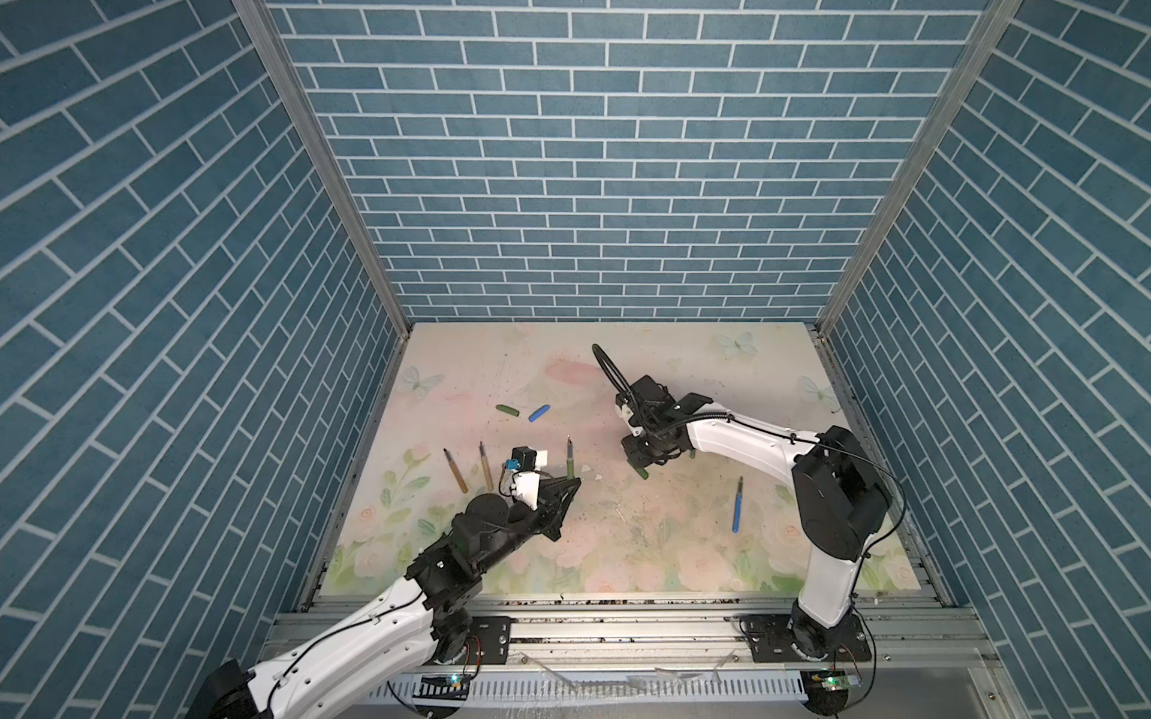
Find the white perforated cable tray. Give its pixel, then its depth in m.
(481, 690), 0.712 m
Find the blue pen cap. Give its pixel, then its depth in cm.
(541, 411), 105.4 cm
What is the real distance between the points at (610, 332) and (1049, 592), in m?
0.960
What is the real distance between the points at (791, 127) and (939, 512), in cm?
80.6
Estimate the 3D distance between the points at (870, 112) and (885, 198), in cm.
21.0
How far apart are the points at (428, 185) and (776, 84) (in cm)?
71.8
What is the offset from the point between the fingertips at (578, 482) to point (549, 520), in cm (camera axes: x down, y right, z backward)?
3.1, -3.9, 9.9
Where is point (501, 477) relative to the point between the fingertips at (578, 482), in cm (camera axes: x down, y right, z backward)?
-3.6, -10.8, 11.0
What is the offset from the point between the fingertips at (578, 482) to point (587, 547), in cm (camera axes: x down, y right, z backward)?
15.6, 1.3, -10.3
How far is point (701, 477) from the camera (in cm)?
95.0
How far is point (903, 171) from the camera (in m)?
0.922
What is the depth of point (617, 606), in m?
0.817
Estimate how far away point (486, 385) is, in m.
1.111
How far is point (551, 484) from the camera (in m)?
0.725
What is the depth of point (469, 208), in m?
0.994
